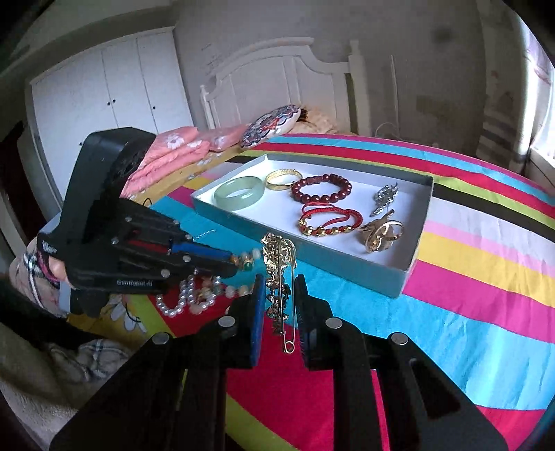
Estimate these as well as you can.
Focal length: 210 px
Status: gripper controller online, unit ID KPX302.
[request] does the point near (278,264) exceed 8.9 centimetres in distance from the camera
True or false?
[reply] True.
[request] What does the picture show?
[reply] Black gripper jaws hold a piece of metallic jewellery over a bed with a colourful striped sheet, beside a shallow box of bangles and bracelets and another black gripper.
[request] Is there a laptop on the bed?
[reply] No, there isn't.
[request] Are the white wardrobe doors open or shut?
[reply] The wardrobe doors are shut.
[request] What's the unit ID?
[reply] The unit ID is KPX302.
